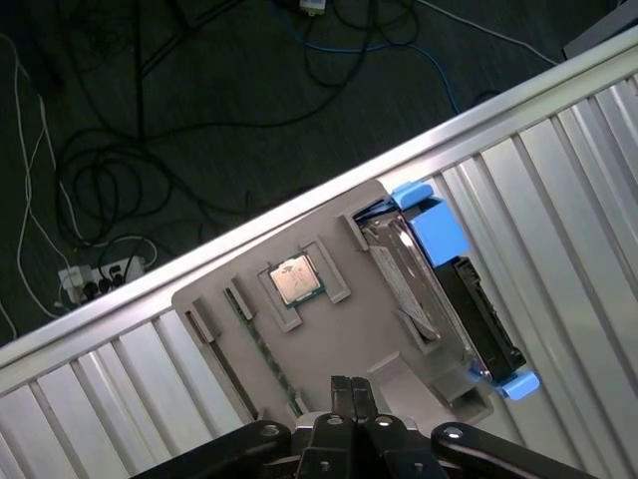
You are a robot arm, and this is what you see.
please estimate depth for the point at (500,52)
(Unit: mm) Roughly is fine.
approximately 1160 mm

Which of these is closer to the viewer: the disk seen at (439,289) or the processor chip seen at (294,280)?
the disk

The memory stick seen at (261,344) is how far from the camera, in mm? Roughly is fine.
approximately 322 mm

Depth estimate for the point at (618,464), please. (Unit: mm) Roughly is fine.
approximately 357 mm

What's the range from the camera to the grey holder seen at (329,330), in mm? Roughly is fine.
approximately 339 mm

